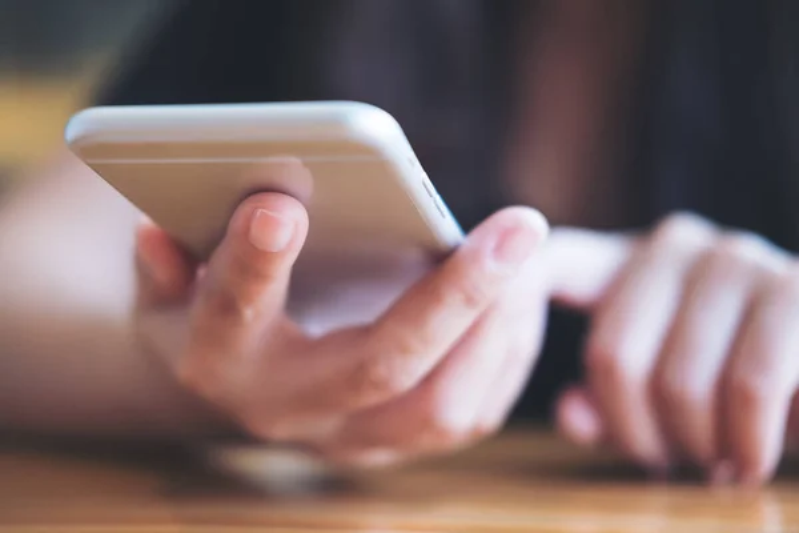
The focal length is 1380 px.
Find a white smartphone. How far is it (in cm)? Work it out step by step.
Position in the image: (294, 163)
Endpoints: (68, 125), (462, 237)
Size in pixels = sqrt((462 - 68)**2 + (237 - 125)**2) = 410 px
Physical size ~ 8.3 cm
Depth = focal length * physical size / size in pixels = 1380 * 8.3 / 410 = 27.9 cm
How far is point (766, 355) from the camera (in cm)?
38.9
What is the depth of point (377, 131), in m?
0.258
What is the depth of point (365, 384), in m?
0.340
